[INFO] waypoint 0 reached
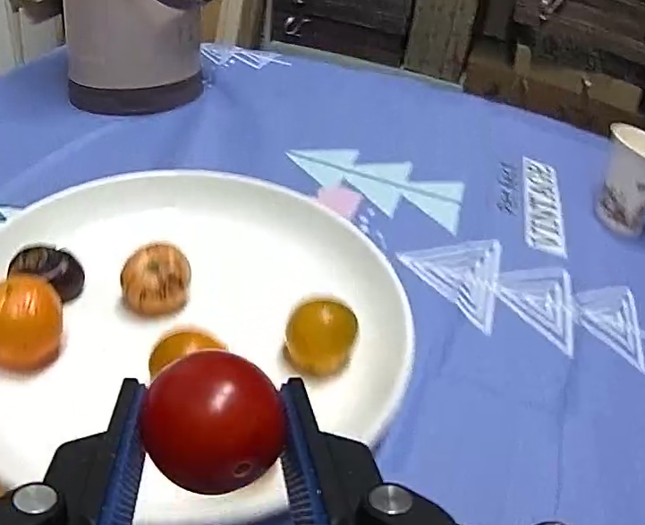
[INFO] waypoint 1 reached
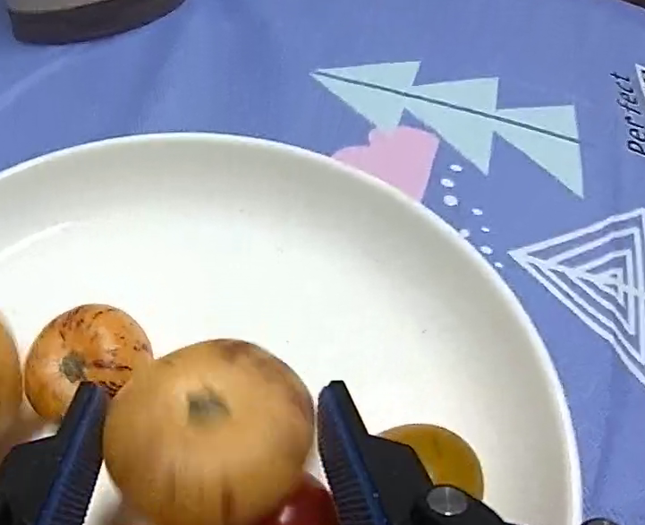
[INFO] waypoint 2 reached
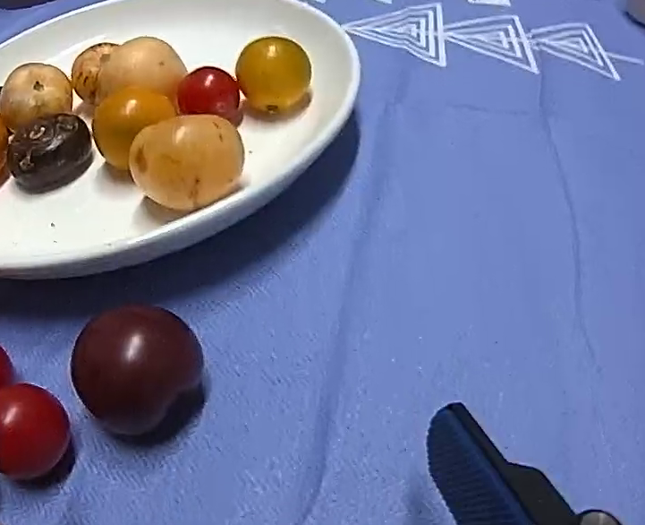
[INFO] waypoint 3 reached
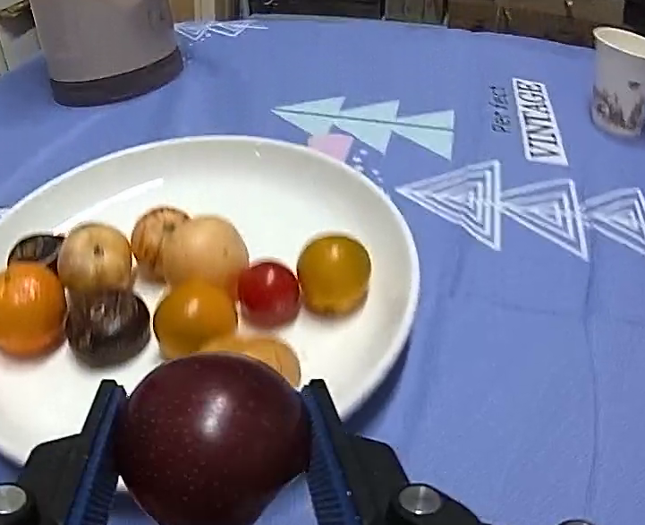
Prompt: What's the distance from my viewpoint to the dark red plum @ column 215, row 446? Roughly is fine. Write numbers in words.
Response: nine centimetres

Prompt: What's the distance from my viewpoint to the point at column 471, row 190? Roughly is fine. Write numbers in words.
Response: thirty-eight centimetres

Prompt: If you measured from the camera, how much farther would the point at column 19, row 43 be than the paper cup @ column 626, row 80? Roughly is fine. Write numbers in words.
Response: one hundred three centimetres

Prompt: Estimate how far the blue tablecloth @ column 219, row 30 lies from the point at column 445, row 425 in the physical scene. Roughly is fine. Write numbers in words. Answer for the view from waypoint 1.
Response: thirty-one centimetres

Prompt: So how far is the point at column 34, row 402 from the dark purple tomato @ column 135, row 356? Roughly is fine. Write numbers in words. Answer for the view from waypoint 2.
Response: four centimetres

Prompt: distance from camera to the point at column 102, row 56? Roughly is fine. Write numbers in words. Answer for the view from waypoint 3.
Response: fifty centimetres

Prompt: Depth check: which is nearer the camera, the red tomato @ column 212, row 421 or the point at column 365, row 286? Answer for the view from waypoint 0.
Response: the red tomato @ column 212, row 421

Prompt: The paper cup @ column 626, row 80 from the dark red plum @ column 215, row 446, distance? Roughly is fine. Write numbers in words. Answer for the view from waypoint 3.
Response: forty-seven centimetres

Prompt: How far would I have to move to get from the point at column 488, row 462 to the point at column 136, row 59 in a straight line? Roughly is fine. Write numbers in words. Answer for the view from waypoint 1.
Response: thirty-two centimetres

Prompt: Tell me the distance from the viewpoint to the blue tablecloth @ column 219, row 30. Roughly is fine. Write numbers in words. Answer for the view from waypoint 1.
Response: thirty-six centimetres

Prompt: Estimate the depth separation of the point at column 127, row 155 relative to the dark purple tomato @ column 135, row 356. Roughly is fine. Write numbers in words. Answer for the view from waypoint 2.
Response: eight centimetres

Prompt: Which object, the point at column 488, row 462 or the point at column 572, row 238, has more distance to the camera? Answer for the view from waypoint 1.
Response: the point at column 572, row 238

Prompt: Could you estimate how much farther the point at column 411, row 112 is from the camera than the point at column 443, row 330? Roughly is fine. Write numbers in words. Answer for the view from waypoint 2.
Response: nine centimetres

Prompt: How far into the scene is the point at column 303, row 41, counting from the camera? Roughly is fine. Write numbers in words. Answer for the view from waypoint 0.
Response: one hundred forty-six centimetres

